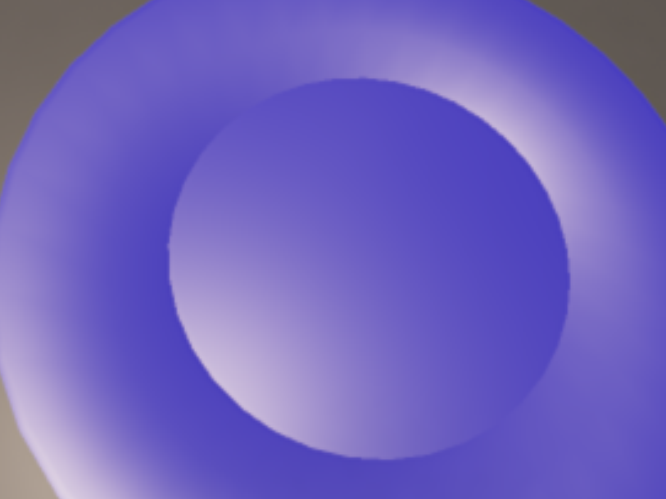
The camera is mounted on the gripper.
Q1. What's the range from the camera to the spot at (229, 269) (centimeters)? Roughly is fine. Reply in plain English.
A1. Along the camera's viewing axis, the spot at (229, 269) is 25 centimeters out.

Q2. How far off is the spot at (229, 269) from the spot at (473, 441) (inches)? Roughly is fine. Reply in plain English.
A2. From the spot at (473, 441) to the spot at (229, 269) it is 4 inches.

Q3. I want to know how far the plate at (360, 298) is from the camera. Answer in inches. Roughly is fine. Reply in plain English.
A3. The camera is separated from the plate at (360, 298) by 10 inches.

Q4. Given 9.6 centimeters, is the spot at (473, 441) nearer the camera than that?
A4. No

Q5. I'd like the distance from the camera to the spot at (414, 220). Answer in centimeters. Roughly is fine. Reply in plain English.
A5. From where the picture was taken, the spot at (414, 220) is about 26 centimeters away.

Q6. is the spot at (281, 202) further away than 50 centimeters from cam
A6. No

